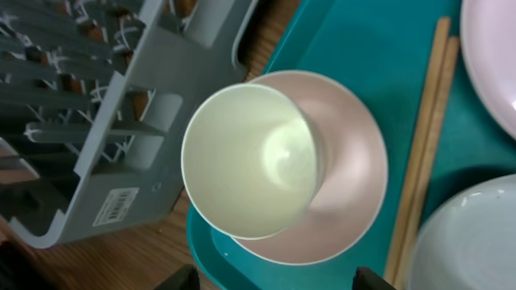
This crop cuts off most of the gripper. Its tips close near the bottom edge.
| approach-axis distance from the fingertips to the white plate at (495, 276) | 7.7 centimeters. |
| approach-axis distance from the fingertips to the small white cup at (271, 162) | 11.6 centimeters. |
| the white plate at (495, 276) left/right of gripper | Right. |
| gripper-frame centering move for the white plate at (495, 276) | 14.0 centimeters to the right, 7.1 centimeters down. |
